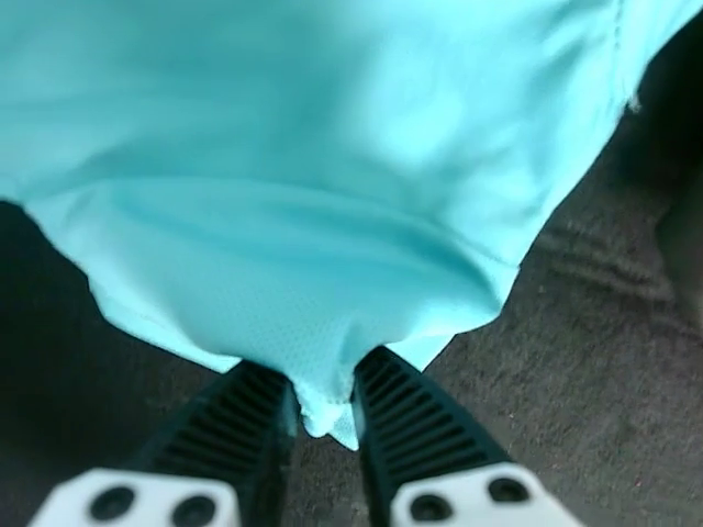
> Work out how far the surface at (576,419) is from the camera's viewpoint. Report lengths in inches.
7.7 in from the camera.
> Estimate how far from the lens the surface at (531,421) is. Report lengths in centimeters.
Its depth is about 19.7 cm.
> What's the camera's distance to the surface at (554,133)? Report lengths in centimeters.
It's about 14.7 cm away.
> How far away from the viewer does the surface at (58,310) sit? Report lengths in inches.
Looks like 7.3 in.
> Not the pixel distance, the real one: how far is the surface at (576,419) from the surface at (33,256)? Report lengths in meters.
approx 0.211 m
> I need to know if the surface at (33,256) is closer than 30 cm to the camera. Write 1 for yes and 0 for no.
1
